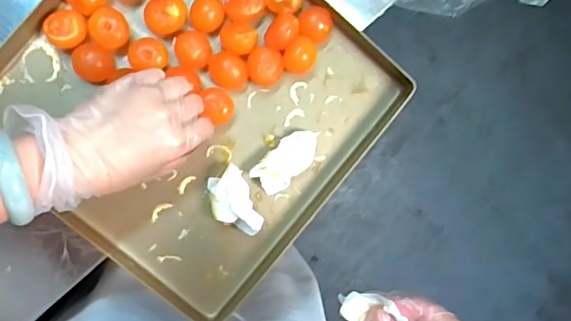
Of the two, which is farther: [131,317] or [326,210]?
[326,210]

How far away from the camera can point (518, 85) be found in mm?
1506

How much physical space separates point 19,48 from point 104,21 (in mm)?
77

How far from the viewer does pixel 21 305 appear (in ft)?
1.431

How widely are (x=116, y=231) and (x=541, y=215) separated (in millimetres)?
1443

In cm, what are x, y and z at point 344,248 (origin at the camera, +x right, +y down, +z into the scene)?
(15.8, 23.8, 135.8)

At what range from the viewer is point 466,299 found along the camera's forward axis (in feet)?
4.605

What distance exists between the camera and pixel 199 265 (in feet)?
1.470

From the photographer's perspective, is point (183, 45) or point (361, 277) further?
point (361, 277)

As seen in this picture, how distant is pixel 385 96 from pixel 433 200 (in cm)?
103.6

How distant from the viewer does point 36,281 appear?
0.436 m

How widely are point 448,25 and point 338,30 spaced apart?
3.442 feet

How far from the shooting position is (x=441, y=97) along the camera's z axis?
4.641 ft

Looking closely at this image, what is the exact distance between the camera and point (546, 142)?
5.059 ft

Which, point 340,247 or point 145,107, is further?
point 340,247

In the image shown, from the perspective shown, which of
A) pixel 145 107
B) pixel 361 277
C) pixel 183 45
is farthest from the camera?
pixel 361 277

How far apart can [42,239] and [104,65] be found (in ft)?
0.520

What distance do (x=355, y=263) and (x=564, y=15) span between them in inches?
36.15

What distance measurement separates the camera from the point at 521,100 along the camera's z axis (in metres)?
1.507

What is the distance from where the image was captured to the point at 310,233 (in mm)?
1416

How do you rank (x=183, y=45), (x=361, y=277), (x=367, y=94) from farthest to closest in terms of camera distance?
(x=361, y=277), (x=367, y=94), (x=183, y=45)

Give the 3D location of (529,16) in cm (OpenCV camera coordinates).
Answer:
(70.2, -41.3, 144.4)

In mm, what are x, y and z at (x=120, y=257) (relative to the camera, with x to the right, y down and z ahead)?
(-141, 83, 431)
